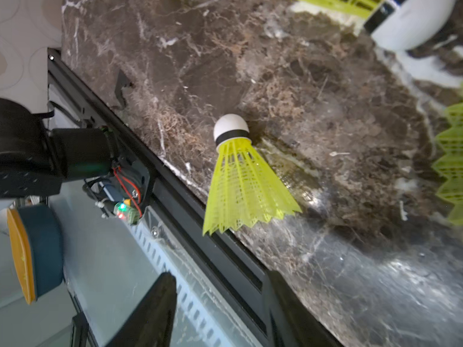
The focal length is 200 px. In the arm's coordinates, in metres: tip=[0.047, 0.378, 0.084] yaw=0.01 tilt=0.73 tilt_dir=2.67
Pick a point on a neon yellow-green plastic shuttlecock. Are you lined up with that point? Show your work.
Neon yellow-green plastic shuttlecock: pixel (358, 3)
Spot straight below the gripper: (281, 227)
Offset right in the image ≈ 0.037 m
Offset up in the image ≈ 0.130 m
Image right, in the arm's axes = (cos(yaw), sin(yaw)) = (cos(0.01), sin(0.01)) = (1.000, 0.010)
Image up, in the arm's axes = (-sin(yaw), cos(yaw)) = (-0.010, 1.000)
Move = offset right × image right + offset up × image up = 0.037 × (1.000, 0.010) + 0.130 × (-0.010, 1.000) = (0.036, 0.130) m
New position = tip + move = (0.047, 0.378) + (0.036, 0.130) = (0.083, 0.508) m
Distance to move = √(0.036² + 0.130²) = 0.135 m
Lined up (within 0.02 m)? 0.135 ≥ 0.02, so no
